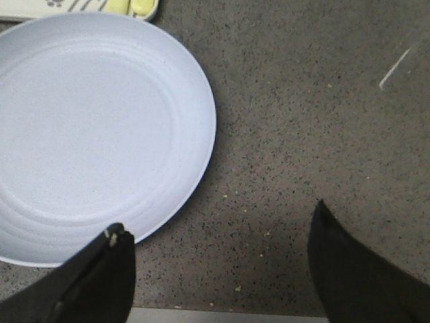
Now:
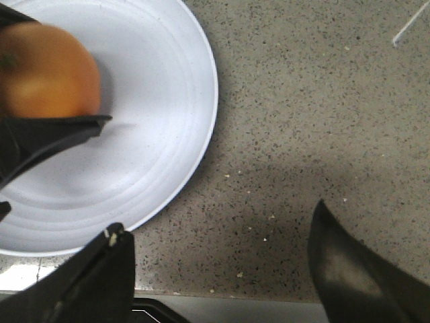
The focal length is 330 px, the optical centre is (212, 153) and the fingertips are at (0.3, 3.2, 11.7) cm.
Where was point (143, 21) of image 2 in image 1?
[151, 64]
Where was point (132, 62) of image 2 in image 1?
[139, 98]
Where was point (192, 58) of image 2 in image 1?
[193, 94]
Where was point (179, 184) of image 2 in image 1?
[180, 201]
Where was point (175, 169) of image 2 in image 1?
[176, 190]
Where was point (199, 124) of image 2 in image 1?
[198, 150]
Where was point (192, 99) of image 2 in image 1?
[193, 129]
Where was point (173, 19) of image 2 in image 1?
[176, 62]
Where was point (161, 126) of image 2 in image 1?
[165, 152]
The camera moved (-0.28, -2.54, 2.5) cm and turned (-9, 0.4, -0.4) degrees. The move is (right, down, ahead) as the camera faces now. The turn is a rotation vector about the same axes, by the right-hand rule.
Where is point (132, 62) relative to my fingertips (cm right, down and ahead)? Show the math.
Same point in image 1: (139, 98)
Lens distortion: small
Corrected for the turn = (139, 98) rotated by (9, -0.4, 0.4) degrees = (134, 42)
Shift in y = 42 - 62 = -20 px
Pixels from centre = 42 - 153 = -111 px
Depth = (focal length * move down - pixels from centre * move ahead) / shift = (330 * (-2.54) - (-111) * 2.5) / (-20) = (-838.2 - (-277.5)) / (-20) = -560.7 / (-20) = 28.0 cm
Right of the camera = (x - centre x) * depth / focal length = (132 - 212) * 28.0 / 330 = -6.8 cm
Down from the camera = (y - centre y) * depth / focal length = (62 - 153) * 28.0 / 330 = -7.7 cm
Offset = (right, down, depth) - fingertips = (-6.8, -7.7, 28.0) - (0.3, 3.2, 11.7) = (-7.1, -10.9, 16.3) cm
Between the fingers? no
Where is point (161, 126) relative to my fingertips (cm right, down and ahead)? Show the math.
Same point in image 1: (165, 152)
Lens distortion: small
Corrected for the turn = (165, 152) rotated by (9, -0.4, 0.4) degrees = (162, 99)
Shift in y = 99 - 126 = -27 px
Pixels from centre = 99 - 153 = -54 px
Depth = (focal length * move down - pixels from centre * move ahead) / shift = (330 * (-2.54) - (-54) * 2.5) / (-27) = (-838.2 - (-135)) / (-27) = -703.2 / (-27) = 26.0 cm
Right of the camera = (x - centre x) * depth / focal length = (161 - 212) * 26.0 / 330 = -4.0 cm
Down from the camera = (y - centre y) * depth / focal length = (126 - 153) * 26.0 / 330 = -2.1 cm
Offset = (right, down, depth) - fingertips = (-4.0, -2.1, 26.0) - (0.3, 3.2, 11.7) = (-4.3, -5.3, 14.3) cm
Between the fingers? no
